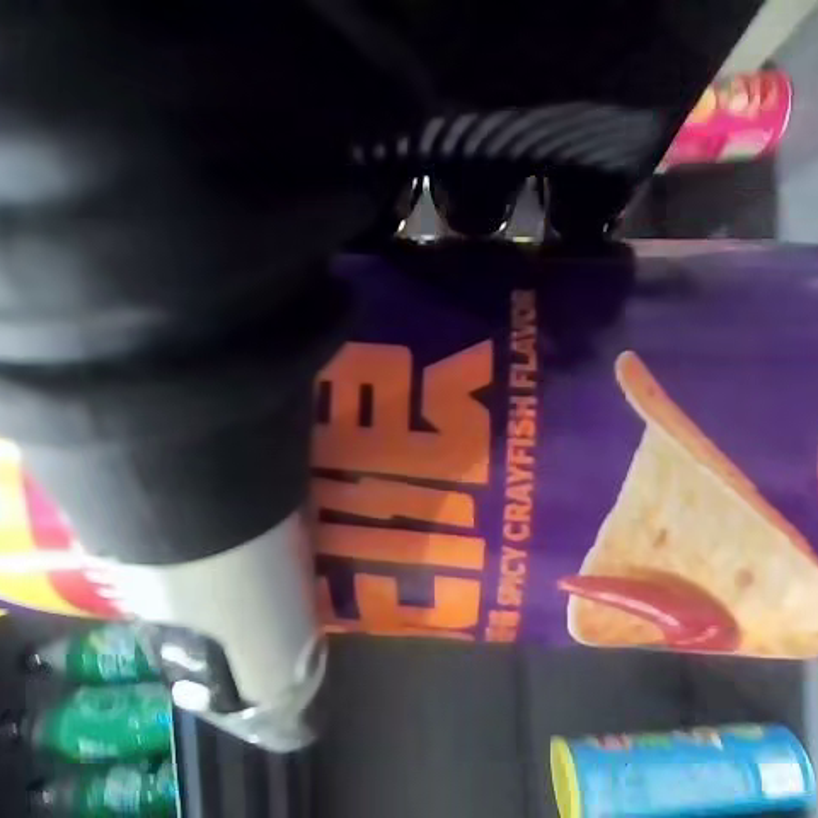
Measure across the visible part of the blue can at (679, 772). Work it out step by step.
Actual span: about 21.2 cm
Endpoints: (552, 782), (810, 763)
Span in pixels = sqrt((810 - 552)^2 + (782 - 763)^2) = 259 px
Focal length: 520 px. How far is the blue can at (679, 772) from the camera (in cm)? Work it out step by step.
Depth = focal length * actual span / span in pixels = 520 * 21.2 / 259 = 42.6 cm
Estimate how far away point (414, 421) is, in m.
0.078
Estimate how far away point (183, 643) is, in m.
0.069
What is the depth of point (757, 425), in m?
0.075
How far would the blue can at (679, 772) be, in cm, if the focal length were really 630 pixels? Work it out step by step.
Depth = focal length * actual span / span in pixels = 630 * 21.2 / 259 = 51.6 cm
